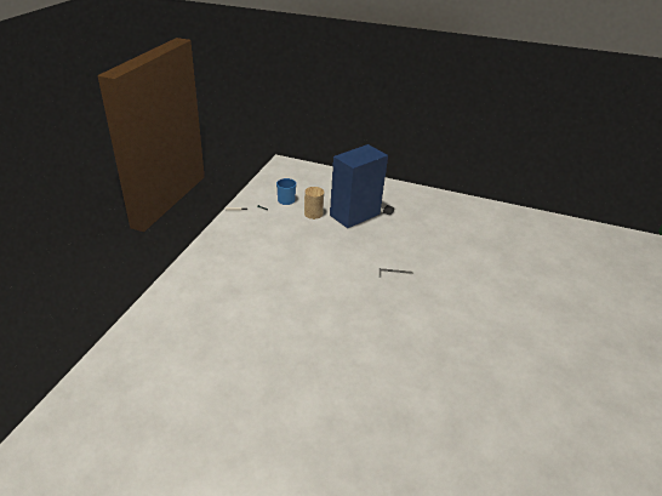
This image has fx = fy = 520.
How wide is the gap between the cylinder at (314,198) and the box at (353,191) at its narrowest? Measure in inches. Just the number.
0.6
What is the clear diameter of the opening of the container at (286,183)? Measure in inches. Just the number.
1.7
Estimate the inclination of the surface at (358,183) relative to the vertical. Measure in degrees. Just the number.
0
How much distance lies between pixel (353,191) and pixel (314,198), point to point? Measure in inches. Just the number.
3.7
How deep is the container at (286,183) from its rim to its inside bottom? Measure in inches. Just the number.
1.6
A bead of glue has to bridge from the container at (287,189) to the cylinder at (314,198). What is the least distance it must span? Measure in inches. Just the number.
1.6
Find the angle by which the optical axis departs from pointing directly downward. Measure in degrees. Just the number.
52
